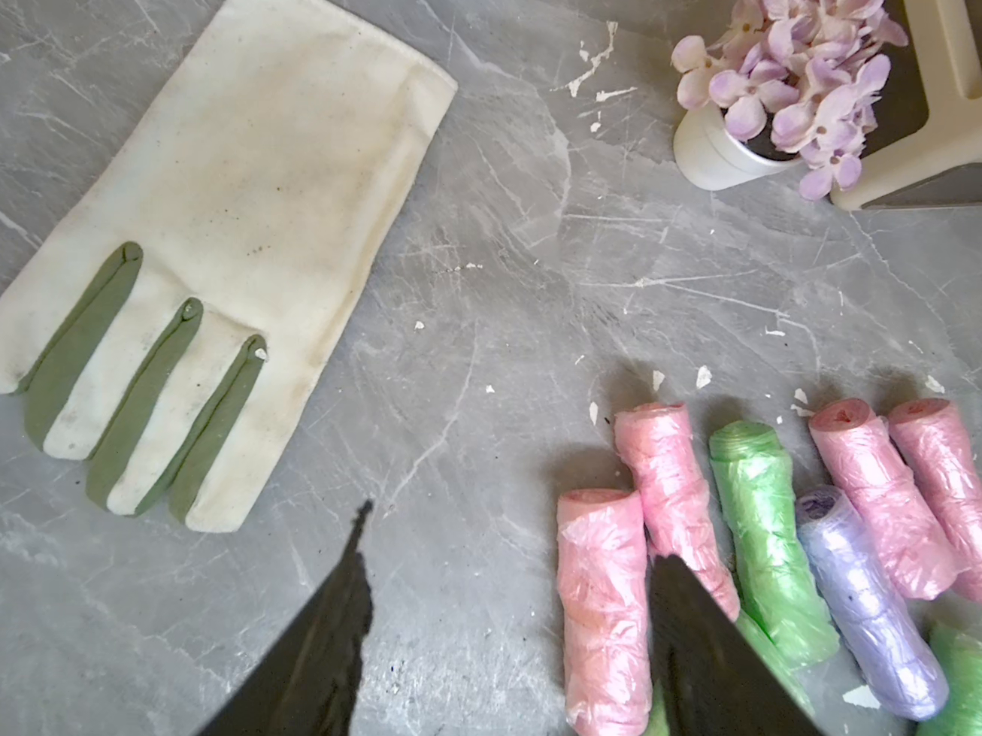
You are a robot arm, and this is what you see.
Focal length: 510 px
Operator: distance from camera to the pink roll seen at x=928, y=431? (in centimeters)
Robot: 28.6 cm from the camera.
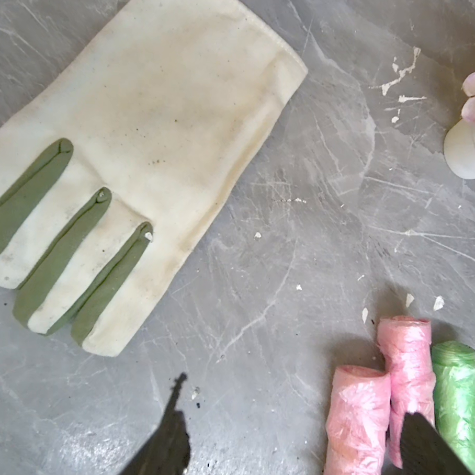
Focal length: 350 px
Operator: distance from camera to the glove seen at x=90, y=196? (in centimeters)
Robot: 23.0 cm from the camera.
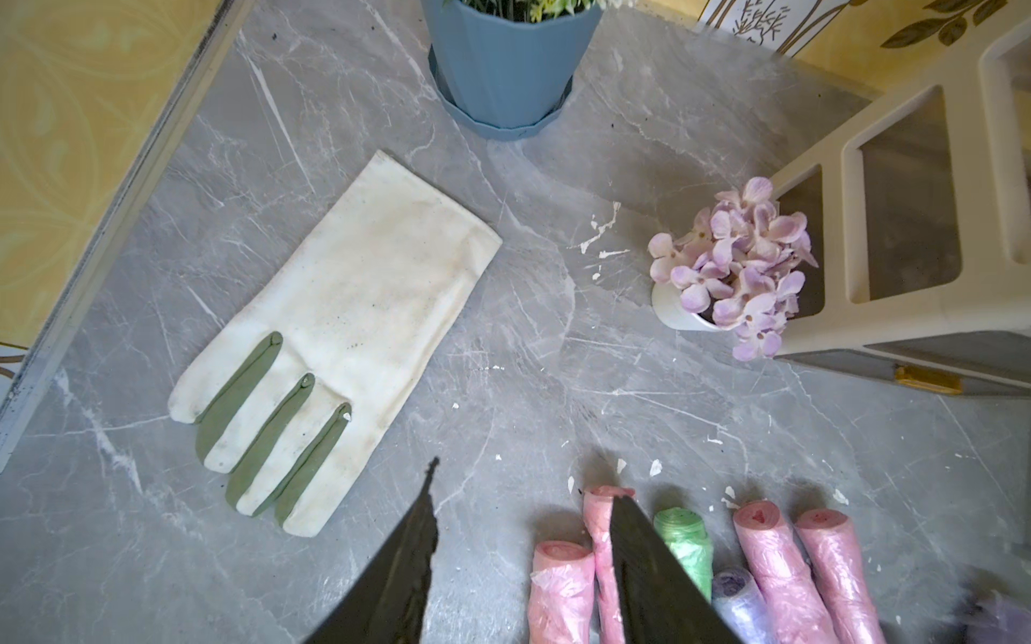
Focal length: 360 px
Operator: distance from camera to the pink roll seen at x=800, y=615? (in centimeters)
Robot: 25.5 cm from the camera.
